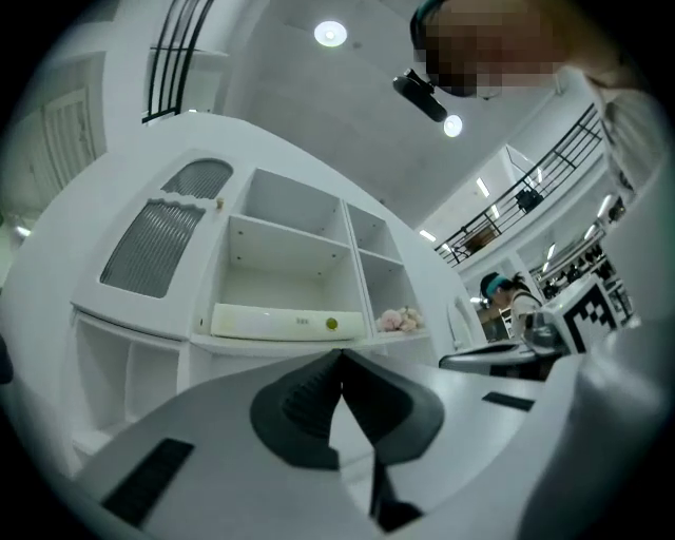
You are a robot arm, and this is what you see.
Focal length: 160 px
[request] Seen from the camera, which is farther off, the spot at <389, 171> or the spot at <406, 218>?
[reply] The spot at <406, 218>.
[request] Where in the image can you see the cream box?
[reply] <285, 322>
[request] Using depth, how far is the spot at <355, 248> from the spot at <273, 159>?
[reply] They're about 116.4 cm apart.
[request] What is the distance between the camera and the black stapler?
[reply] I can't spot any black stapler.
